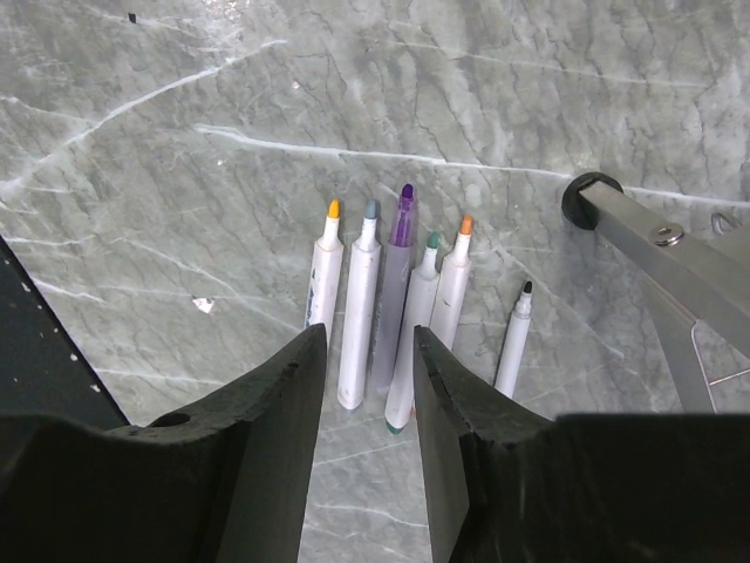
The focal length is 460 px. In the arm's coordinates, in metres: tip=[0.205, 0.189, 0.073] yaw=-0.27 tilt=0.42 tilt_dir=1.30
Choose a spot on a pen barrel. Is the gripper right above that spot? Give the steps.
Pen barrel: at (366, 258)
Going straight down, the gripper lands at: (372, 262)
Error right in the picture ≈ -0.003 m
Error up in the picture ≈ 0.002 m
Picture right, in the arm's axes = (cos(yaw), sin(yaw)) = (cos(-0.27), sin(-0.27)) = (0.964, -0.267)
Picture up, in the arm's axes = (-sin(yaw), cos(yaw)) = (0.267, 0.964)
Move = error right × picture right + error up × picture up = -0.003 × (0.964, -0.267) + 0.002 × (0.267, 0.964) = (-0.002, 0.003) m
New position = tip + move = (0.205, 0.189) + (-0.002, 0.003) = (0.203, 0.192) m
Length of the move = √((-0.002)² + 0.003²) = 0.004 m
Lined up (within 0.02 m)? 0.004 < 0.02, so yes
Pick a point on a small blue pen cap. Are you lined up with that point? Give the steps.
Small blue pen cap: at (370, 211)
Going straight down, the gripper lands at: (372, 262)
Error right in the picture ≈ -0.001 m
Error up in the picture ≈ 0.023 m
Picture right, in the arm's axes = (cos(yaw), sin(yaw)) = (cos(-0.27), sin(-0.27)) = (0.964, -0.267)
Picture up, in the arm's axes = (-sin(yaw), cos(yaw)) = (0.267, 0.964)
Move = error right × picture right + error up × picture up = -0.001 × (0.964, -0.267) + 0.023 × (0.267, 0.964) = (0.005, 0.022) m
New position = tip + move = (0.205, 0.189) + (0.005, 0.022) = (0.210, 0.211) m
Length of the move = √(0.005² + 0.022²) = 0.023 m
Lined up (within 0.02 m)? 0.023 ≥ 0.02, so no
